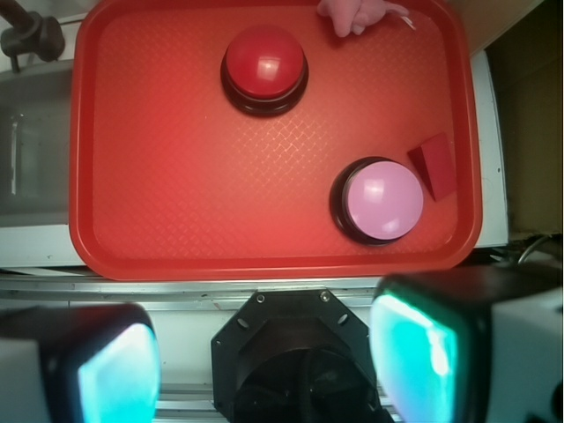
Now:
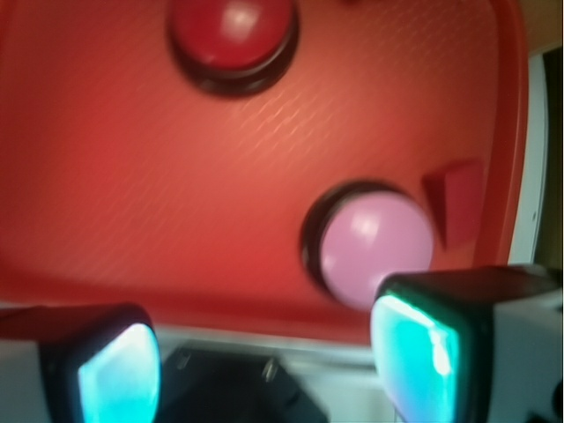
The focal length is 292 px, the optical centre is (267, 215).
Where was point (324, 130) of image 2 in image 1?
[334, 130]
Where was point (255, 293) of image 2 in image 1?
[302, 250]
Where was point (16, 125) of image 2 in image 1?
[117, 153]
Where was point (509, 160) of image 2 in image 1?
[467, 132]
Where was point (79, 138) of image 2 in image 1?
[166, 157]
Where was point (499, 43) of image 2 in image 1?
[445, 54]
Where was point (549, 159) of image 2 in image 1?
[501, 128]
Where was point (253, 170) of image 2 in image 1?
[289, 163]
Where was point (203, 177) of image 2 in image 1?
[255, 172]
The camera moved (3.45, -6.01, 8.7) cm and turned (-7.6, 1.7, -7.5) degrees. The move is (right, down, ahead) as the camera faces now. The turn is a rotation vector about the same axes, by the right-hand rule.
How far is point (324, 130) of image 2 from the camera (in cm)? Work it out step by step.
Same point in image 1: (334, 130)
Lens distortion: small
Without the rotation = (334, 130) rotated by (7.6, -1.7, 7.5) degrees = (341, 96)
Shift in y = 96 - 130 = -34 px
Pixels from centre = 96 - 215 = -119 px
Depth = (focal length * move down - pixels from centre * move ahead) / shift = (292 * (-6.01) - (-119) * 8.7) / (-34) = (-1754.92 - (-1035.3)) / (-34) = -719.62 / (-34) = 21.2 cm
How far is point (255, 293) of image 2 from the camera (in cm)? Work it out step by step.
Same point in image 1: (302, 250)
Lens distortion: small
Without the rotation = (302, 250) rotated by (7.6, -1.7, 7.5) degrees = (291, 215)
Shift in y = 215 - 293 = -78 px
Pixels from centre = 215 - 215 = 0 px
Depth = (focal length * move down - pixels from centre * move ahead) / shift = (292 * (-6.01) - 0 * 8.7) / (-78) = (-1754.92 - 0) / (-78) = -1754.92 / (-78) = 22.5 cm
